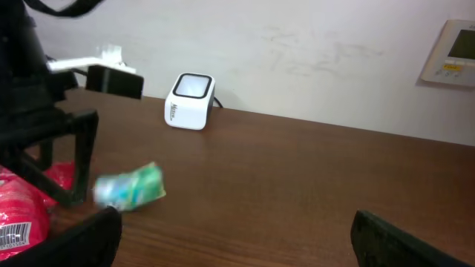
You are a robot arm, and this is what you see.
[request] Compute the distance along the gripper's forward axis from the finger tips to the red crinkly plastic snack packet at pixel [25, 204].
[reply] Roughly 4.7 in
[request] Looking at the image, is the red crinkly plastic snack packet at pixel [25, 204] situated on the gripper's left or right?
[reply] Left
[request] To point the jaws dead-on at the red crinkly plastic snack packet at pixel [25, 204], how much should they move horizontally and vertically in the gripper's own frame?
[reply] Left 8.5 in, down 3.9 in
